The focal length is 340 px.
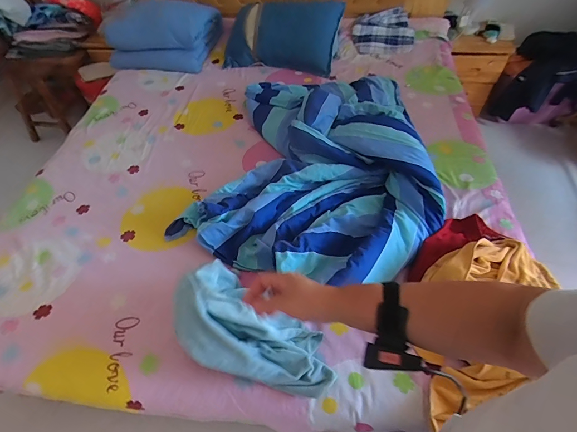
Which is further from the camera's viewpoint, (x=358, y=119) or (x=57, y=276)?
(x=358, y=119)

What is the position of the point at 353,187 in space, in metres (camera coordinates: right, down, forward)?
(0.226, -0.098, 1.173)

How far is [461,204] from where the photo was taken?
3.759 ft

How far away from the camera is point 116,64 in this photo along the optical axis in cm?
199.6

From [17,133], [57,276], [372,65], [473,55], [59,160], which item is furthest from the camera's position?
[17,133]

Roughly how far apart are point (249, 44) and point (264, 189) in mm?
1092

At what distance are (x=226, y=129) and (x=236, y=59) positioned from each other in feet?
1.962

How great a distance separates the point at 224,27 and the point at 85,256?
5.325ft

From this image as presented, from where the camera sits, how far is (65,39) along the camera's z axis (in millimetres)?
2160

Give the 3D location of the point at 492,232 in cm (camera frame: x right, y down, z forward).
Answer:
(64.9, 5.2, 106.9)

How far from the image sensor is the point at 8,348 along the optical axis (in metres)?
0.867

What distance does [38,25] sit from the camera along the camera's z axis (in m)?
2.141

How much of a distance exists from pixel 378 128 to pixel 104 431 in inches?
62.90

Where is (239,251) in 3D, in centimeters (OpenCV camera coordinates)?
(-15.2, 11.0, 105.0)

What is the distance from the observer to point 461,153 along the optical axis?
134.3 cm

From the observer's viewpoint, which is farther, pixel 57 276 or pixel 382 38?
pixel 382 38

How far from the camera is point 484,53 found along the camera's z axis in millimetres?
2041

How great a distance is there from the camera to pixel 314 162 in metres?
1.212

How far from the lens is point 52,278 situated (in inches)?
40.17

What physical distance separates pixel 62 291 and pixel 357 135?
1067 mm

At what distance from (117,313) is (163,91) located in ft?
3.949

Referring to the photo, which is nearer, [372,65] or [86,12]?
[372,65]

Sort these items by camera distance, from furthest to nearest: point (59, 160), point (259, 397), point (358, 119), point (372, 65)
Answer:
point (372, 65)
point (59, 160)
point (358, 119)
point (259, 397)
